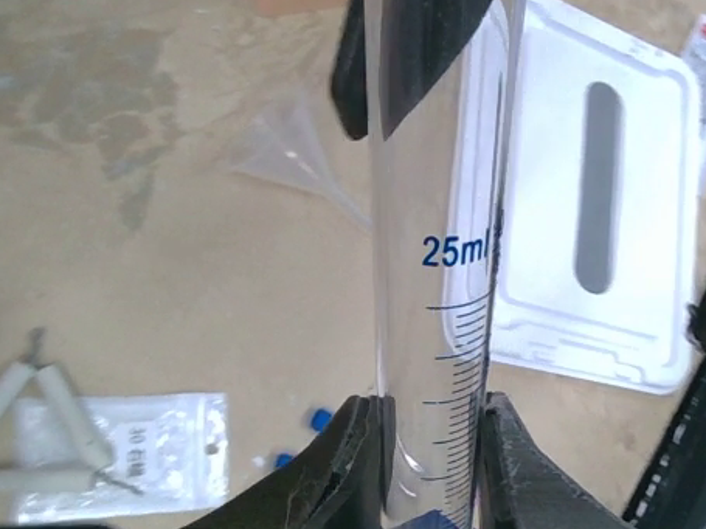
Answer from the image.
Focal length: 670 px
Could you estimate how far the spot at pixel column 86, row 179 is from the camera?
37.4 cm, roughly.
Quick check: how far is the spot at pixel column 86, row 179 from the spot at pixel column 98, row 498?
That's roughly 16.1 cm.
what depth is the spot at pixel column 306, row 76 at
The camera is 43.4 cm from the spot at pixel column 306, row 76.
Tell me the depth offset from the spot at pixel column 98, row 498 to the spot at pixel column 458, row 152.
Roughly -25.3 cm.
